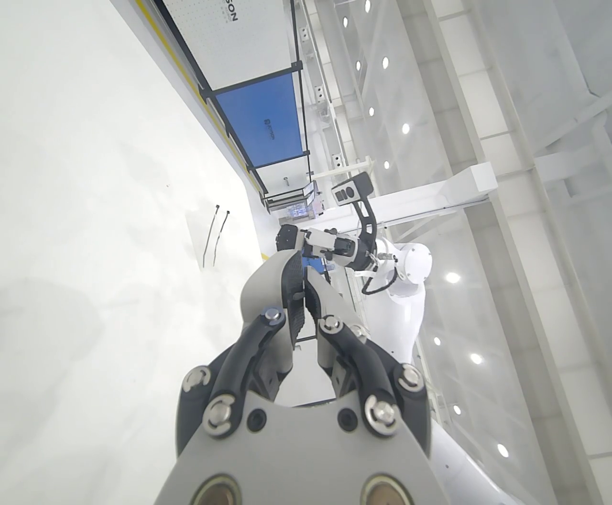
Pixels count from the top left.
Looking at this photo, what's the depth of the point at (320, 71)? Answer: ~4.55 m
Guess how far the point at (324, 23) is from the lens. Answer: ~4.62 m
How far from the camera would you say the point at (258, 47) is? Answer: ~1.75 m
